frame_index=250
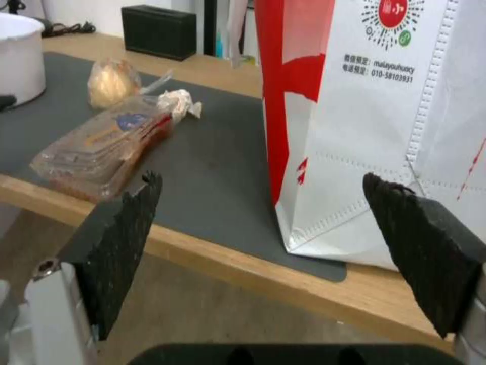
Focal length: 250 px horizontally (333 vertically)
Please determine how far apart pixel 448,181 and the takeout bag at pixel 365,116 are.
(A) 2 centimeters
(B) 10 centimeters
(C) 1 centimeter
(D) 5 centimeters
(B)

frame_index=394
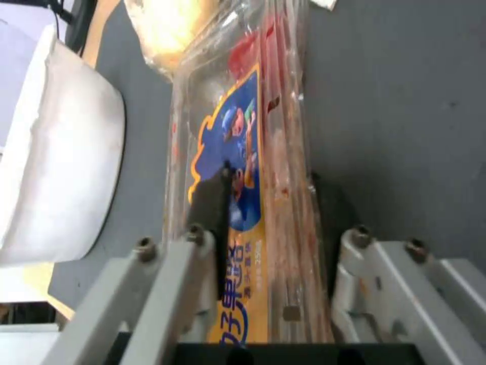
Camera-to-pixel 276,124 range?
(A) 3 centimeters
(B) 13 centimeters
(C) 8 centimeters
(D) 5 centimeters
(B)

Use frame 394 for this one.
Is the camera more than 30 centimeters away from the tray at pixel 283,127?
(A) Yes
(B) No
(B)

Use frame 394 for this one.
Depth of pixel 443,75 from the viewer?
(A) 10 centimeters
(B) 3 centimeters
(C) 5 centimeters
(A)

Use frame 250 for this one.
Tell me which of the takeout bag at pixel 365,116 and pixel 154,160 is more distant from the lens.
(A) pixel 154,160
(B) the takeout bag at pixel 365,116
(A)

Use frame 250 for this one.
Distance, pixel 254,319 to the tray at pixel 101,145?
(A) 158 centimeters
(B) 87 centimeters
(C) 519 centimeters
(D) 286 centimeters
(B)

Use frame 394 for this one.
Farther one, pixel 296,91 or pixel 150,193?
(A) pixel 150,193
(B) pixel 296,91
(A)

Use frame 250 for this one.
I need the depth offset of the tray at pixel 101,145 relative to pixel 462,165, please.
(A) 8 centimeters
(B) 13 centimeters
(B)

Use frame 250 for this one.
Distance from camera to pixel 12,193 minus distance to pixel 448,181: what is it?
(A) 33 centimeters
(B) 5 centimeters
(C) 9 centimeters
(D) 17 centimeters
(C)

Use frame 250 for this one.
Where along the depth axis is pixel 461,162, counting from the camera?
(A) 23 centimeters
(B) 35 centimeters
(A)

